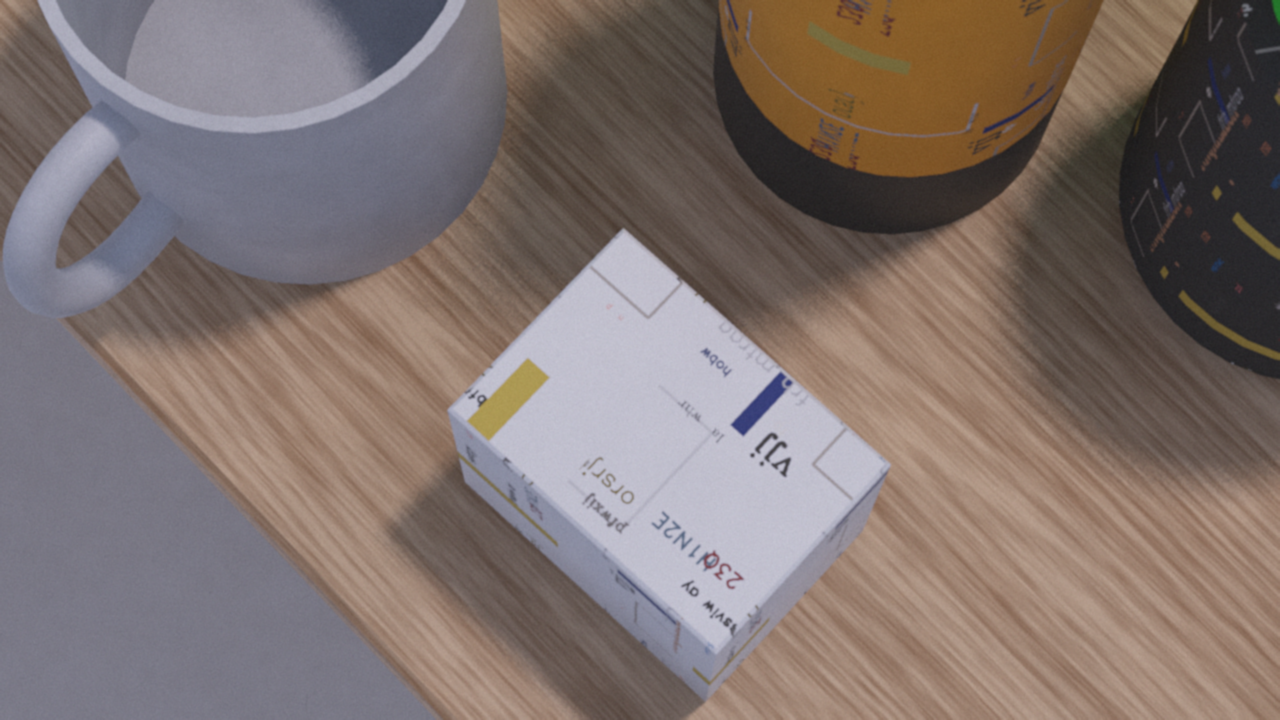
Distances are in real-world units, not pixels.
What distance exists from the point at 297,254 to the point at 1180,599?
19.9 centimetres

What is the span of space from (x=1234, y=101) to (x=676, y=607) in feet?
0.453

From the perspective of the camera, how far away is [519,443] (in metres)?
0.535

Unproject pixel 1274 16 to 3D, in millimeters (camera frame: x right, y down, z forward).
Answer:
(110, -59, 487)

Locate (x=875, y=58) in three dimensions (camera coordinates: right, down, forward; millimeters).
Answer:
(43, -55, 517)

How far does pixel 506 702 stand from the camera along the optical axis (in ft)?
1.933

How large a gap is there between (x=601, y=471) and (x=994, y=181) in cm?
12.2

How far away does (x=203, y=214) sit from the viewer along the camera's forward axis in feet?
1.885

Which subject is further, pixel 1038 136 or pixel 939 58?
pixel 1038 136

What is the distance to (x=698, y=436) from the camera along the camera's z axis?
1.758ft

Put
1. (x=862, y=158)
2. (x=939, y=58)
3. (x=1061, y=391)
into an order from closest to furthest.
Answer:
(x=939, y=58) → (x=862, y=158) → (x=1061, y=391)

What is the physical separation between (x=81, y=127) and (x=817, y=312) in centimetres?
16.8

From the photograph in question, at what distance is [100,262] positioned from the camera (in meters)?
0.580

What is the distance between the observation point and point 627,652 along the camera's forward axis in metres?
0.592

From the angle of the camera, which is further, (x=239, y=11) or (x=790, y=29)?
(x=239, y=11)

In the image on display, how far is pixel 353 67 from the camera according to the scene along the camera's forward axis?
62.0 cm

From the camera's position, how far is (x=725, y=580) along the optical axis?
529 mm
